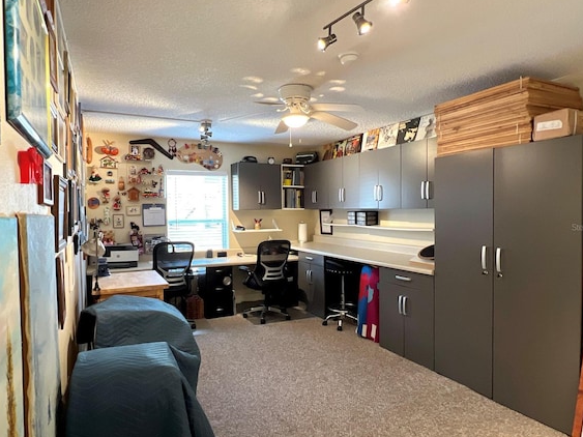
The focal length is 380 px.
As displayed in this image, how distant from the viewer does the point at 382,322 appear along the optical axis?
3.95 metres

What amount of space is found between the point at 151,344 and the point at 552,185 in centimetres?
261

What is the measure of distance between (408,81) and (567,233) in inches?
60.6

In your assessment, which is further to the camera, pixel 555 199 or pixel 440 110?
pixel 440 110

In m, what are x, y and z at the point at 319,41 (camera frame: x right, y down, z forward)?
(0.14, -0.92, 2.01)

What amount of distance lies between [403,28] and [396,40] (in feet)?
0.51

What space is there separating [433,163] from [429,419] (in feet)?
7.54

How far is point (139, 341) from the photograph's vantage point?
197 cm

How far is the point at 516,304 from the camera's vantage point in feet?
9.09

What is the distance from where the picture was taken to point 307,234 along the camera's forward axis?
6.24 m

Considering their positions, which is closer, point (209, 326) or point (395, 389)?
point (395, 389)

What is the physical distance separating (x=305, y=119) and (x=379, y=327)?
232 cm

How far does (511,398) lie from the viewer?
2.79 metres

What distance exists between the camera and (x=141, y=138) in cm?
506

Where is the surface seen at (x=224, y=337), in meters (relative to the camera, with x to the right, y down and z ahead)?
(-0.78, 1.36, 4.31)

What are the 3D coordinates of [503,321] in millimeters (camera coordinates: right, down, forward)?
(1567, 764, 2846)

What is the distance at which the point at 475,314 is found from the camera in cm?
303

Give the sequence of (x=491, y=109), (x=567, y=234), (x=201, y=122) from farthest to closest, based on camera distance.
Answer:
(x=201, y=122)
(x=491, y=109)
(x=567, y=234)

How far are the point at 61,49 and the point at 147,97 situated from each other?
140 centimetres

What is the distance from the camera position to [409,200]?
4.07 meters

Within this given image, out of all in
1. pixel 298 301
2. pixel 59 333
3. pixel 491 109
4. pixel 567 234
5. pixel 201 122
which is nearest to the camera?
pixel 59 333

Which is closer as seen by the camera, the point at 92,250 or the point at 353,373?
the point at 92,250

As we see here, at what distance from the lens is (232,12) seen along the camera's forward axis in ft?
6.31
